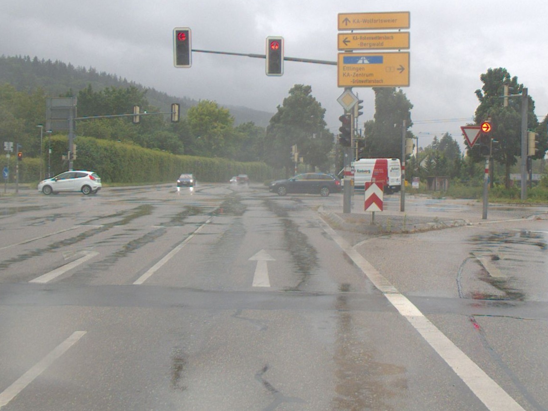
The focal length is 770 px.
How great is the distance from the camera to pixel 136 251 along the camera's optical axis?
1407 cm

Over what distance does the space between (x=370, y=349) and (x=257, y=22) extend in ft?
39.2

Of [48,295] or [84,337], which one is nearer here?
[84,337]

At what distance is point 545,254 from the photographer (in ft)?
51.9

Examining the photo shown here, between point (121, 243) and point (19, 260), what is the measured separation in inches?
123

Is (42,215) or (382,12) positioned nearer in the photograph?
(42,215)

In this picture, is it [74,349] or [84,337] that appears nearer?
[74,349]

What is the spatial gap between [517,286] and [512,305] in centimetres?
190

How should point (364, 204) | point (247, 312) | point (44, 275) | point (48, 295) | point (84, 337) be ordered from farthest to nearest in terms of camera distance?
point (364, 204) > point (44, 275) > point (48, 295) > point (247, 312) > point (84, 337)

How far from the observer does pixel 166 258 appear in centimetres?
1336

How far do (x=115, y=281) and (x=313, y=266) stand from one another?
10.8 m

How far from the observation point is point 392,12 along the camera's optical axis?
27352 mm

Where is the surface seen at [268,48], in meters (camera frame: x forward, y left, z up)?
(27.59, 0.21, 5.40)

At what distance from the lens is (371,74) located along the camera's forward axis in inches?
1086

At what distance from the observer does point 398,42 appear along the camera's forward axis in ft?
89.8

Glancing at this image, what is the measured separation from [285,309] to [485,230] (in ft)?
47.3

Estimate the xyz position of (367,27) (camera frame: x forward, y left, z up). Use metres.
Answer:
(27.55, -3.37, 6.10)

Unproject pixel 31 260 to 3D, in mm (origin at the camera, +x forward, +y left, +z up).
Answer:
(12886, 4014, -856)

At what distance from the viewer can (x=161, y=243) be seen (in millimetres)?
15779

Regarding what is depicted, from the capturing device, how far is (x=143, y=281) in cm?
1064

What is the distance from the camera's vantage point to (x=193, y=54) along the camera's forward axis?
27724mm

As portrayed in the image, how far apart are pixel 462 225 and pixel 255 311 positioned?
1650cm

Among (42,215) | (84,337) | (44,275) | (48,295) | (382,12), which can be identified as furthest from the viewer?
(382,12)
